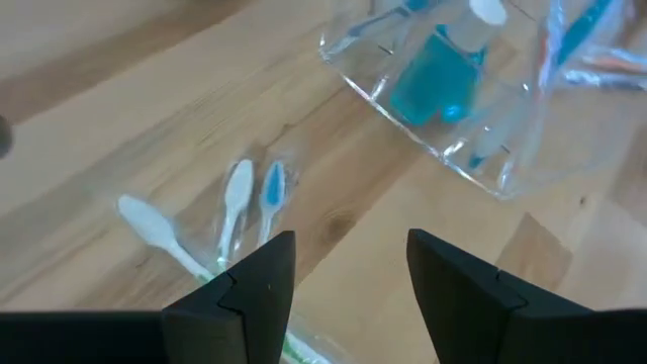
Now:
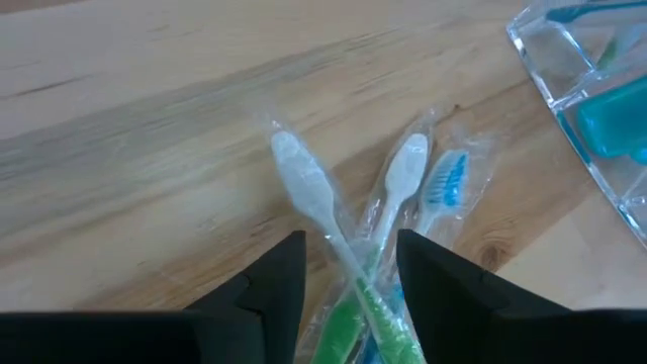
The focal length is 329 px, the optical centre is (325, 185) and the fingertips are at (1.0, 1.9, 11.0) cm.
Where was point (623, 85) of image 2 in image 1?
[411, 62]
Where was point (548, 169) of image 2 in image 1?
[376, 148]
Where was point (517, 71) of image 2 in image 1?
[335, 82]
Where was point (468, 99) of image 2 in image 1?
[296, 117]
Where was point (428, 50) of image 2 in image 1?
[257, 89]
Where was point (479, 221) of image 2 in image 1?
[321, 206]
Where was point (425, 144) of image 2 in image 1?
[250, 166]
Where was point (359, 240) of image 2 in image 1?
[213, 248]
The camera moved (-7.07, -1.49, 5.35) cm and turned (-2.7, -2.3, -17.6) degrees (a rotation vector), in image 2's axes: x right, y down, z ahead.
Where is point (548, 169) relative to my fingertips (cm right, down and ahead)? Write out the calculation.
In image 1: (376, 148)
Lens distortion: small
With the camera's turn undone = (376, 148) rotated by (2.7, 2.3, 17.6) degrees = (401, 152)
Parallax in x = 401 - 548 = -147 px
Pixels from centre = 401 - 325 = 76 px
Depth = (focal length * move right - pixels from centre * move ahead) / parallax = (329 * (-7.07) - 76 * 5.35) / (-147) = (-2326.03 - 406.6) / (-147) = -2732.63 / (-147) = 18.6 cm
Right of the camera ≈ 12.8 cm
Down from the camera ≈ -0.9 cm
From the fingertips = (right, down, depth) - fingertips = (12.8, -0.9, 18.6) - (1.0, 1.9, 11.0) = (11.8, -2.8, 7.6) cm
Between the fingers? no
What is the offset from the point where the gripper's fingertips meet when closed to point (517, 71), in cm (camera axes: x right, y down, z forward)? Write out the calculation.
In image 1: (335, 82)
Lens distortion: small
With the camera's turn undone = (335, 82) rotated by (2.7, 2.3, 17.6) degrees = (382, 75)
Parallax in x = 382 - 517 = -135 px
Pixels from centre = 382 - 325 = 57 px
Depth = (focal length * move right - pixels from centre * move ahead) / parallax = (329 * (-7.07) - 57 * 5.35) / (-135) = (-2326.03 - 304.95) / (-135) = -2630.98 / (-135) = 19.5 cm
Right of the camera ≈ 11.5 cm
Down from the camera ≈ -6.9 cm
From the fingertips = (right, down, depth) - fingertips = (11.5, -6.9, 19.5) - (1.0, 1.9, 11.0) = (10.5, -8.8, 8.5) cm
Between the fingers? no
